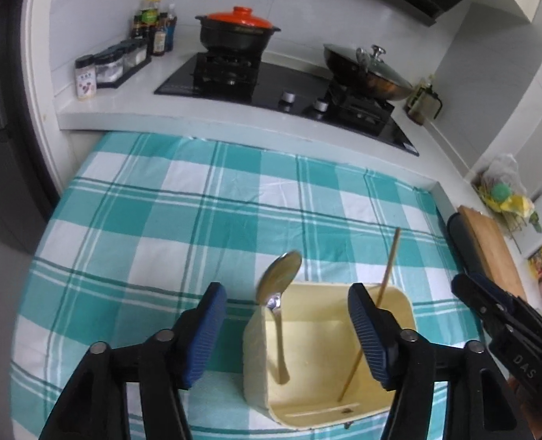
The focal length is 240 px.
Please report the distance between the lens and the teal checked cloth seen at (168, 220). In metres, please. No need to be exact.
Estimated at 0.35m.
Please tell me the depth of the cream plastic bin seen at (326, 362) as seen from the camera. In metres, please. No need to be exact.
I'd estimate 0.27m.
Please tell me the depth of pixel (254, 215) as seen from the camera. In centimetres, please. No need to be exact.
40cm or so.
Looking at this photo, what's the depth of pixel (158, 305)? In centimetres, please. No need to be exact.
About 27cm from the camera.
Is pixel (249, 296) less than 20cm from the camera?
no
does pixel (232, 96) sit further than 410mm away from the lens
yes
